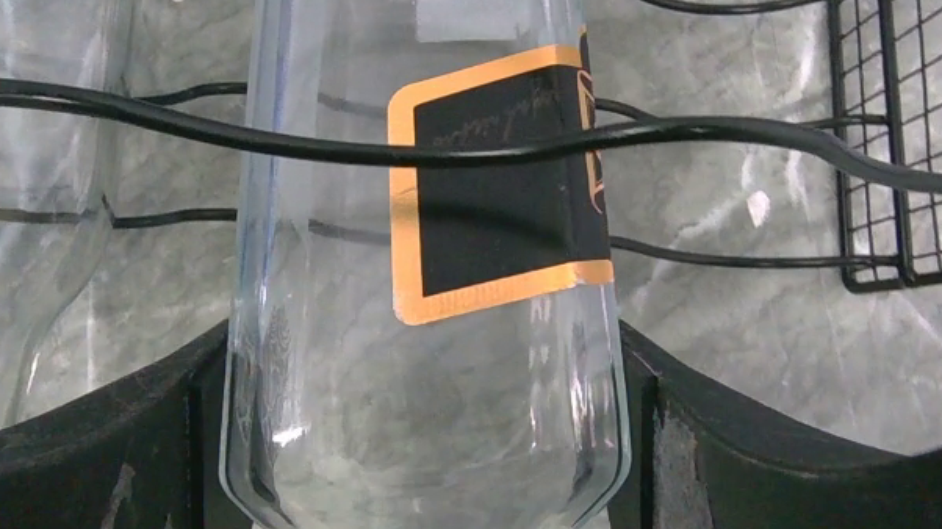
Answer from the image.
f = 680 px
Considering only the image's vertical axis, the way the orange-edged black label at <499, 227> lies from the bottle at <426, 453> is up.
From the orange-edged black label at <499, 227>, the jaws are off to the left as seen in the photo.
